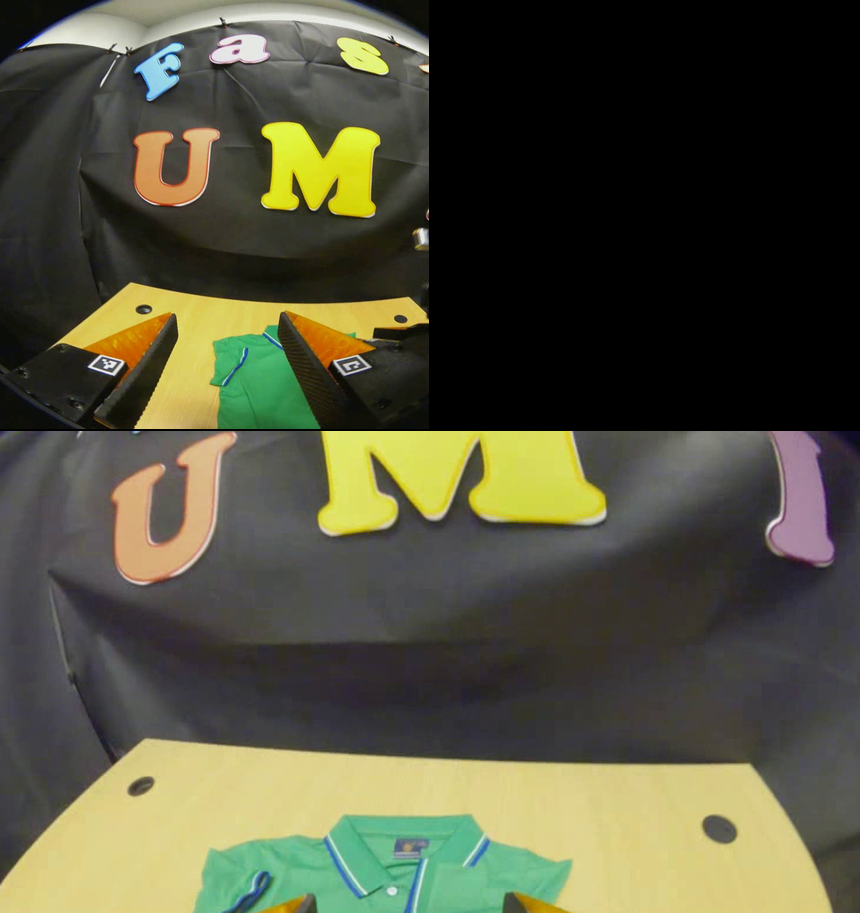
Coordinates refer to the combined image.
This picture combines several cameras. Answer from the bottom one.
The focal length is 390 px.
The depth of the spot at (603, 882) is 28cm.
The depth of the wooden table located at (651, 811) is 37cm.
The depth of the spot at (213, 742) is 66cm.
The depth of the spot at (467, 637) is 46cm.
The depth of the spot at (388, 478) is 39cm.
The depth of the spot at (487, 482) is 37cm.
